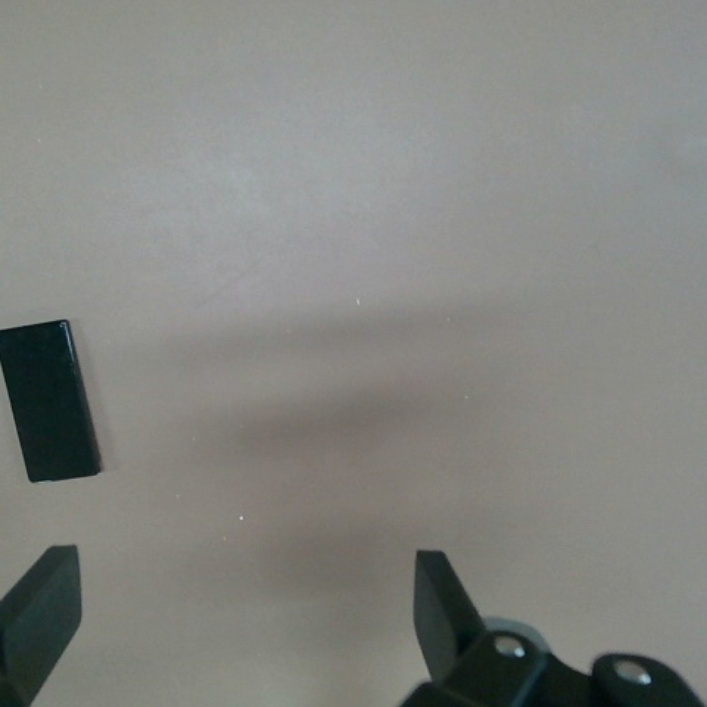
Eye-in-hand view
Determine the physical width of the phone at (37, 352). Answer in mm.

Approximately 75 mm.

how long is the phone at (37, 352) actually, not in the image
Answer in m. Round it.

That's around 0.16 m.

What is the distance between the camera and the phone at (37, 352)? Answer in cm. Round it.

It's roughly 55 cm from the lens.

